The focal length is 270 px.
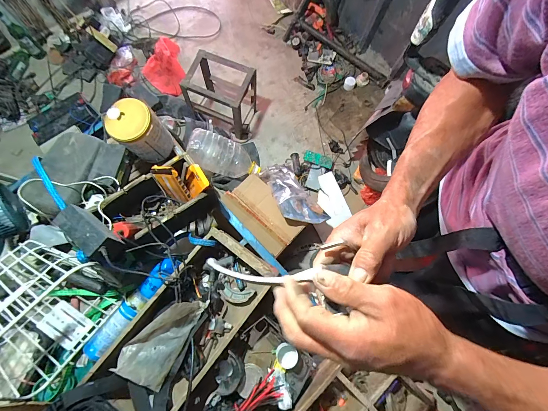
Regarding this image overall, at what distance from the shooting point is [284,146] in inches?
54.42

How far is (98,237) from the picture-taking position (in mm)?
605

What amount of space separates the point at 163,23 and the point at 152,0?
16.2 cm

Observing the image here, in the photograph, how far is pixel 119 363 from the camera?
68.2cm

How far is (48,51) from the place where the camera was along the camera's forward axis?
142.2 cm

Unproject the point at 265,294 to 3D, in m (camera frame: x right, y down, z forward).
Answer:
(-0.023, 0.241, 0.741)

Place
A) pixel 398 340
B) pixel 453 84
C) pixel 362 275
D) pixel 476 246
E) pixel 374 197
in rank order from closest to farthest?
1. pixel 398 340
2. pixel 362 275
3. pixel 453 84
4. pixel 476 246
5. pixel 374 197

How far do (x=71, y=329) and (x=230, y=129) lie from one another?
1005 mm

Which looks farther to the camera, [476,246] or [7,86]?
[7,86]

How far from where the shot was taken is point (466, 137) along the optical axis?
1.152 feet

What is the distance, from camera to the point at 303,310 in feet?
0.780

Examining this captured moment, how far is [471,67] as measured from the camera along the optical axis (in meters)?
0.323

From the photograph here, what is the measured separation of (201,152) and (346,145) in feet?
2.344

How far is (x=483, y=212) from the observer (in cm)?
38.5

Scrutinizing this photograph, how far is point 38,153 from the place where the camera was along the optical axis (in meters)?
1.280

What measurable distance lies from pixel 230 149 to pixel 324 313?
108.8 cm

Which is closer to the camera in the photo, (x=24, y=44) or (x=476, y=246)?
(x=476, y=246)

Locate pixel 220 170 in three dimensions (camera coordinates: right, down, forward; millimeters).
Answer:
(-247, -159, 1251)

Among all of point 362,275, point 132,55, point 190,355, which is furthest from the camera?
point 132,55

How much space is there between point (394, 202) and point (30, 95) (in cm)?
177.7

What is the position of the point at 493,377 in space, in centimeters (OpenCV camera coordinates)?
(17.0, 13.4, 21.6)

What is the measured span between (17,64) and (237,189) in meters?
1.337

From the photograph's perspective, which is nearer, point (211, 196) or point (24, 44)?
point (211, 196)
